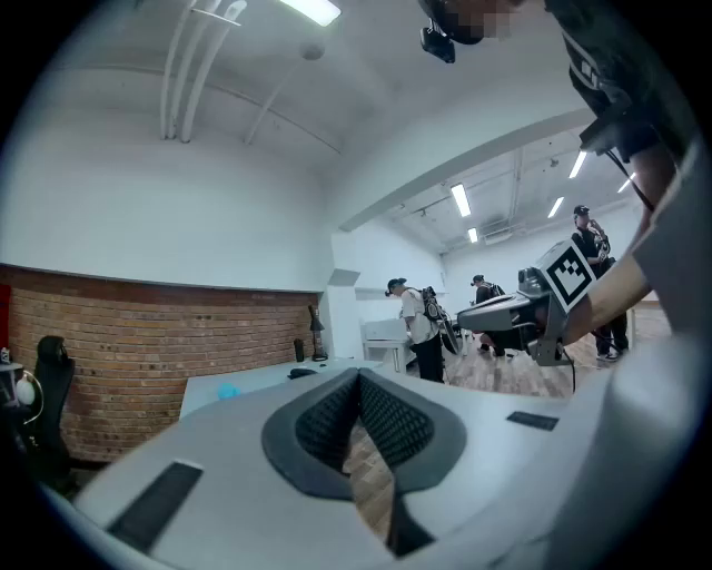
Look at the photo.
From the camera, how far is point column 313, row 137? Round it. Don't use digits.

five feet

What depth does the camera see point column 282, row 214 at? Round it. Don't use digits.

five feet

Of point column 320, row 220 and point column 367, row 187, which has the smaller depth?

point column 367, row 187

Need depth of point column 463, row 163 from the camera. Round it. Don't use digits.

four feet

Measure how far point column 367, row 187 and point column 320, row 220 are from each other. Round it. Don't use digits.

two feet

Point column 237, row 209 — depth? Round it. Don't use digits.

four feet

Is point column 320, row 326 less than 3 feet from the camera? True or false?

false

